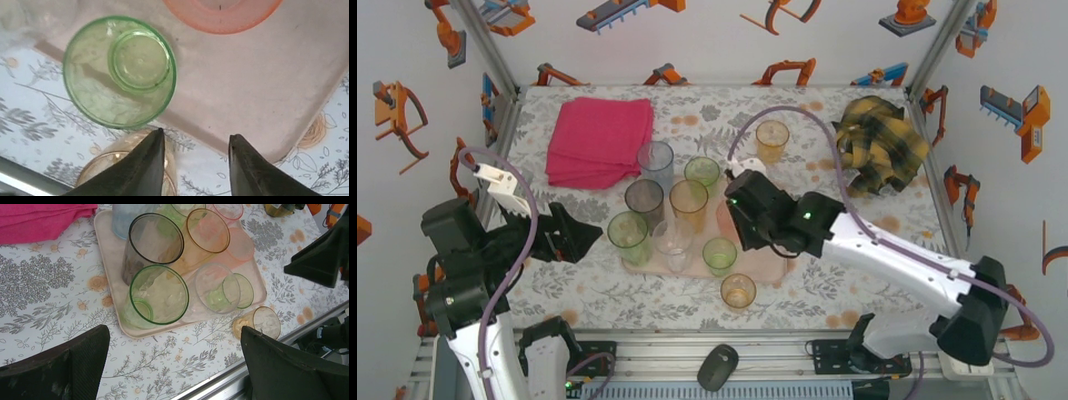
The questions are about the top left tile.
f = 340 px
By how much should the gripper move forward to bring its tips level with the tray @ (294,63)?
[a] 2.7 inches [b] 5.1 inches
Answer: b
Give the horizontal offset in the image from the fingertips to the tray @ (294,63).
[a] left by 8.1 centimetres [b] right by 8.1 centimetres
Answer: b
